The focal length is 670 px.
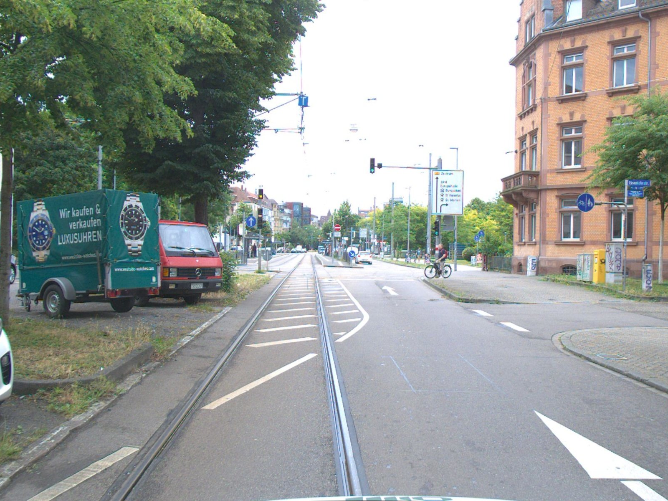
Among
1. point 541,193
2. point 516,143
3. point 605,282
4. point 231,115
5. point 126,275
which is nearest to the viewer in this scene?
point 126,275

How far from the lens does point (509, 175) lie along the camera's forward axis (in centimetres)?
3927

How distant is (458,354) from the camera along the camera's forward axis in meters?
9.94

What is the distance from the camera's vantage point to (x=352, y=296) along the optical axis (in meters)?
20.8

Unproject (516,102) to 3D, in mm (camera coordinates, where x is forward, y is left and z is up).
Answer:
(41550, -11362, 8783)

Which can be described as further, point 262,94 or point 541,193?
point 541,193

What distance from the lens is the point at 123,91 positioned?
8.72m

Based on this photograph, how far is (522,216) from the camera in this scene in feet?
134

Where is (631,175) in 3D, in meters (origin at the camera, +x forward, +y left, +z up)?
(23.25, -10.45, 2.51)

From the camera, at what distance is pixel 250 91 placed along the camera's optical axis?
59.6 ft

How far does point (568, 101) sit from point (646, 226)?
24.9 feet

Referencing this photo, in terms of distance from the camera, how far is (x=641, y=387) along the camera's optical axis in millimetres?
7775

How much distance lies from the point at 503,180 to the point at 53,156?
34.6 m

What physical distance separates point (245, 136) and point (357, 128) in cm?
2157

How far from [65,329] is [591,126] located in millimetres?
30111

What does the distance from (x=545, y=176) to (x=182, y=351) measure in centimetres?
3039

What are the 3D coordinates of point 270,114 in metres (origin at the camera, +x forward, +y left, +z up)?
(22.38, 2.09, 4.29)

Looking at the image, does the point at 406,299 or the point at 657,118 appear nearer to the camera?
the point at 406,299

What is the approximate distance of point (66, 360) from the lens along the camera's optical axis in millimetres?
8007

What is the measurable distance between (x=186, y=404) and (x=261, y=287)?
60.0ft

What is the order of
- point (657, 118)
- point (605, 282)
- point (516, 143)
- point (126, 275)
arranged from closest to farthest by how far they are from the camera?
point (126, 275) < point (657, 118) < point (605, 282) < point (516, 143)

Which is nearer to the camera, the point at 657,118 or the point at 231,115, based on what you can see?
the point at 231,115

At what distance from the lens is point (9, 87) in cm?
756
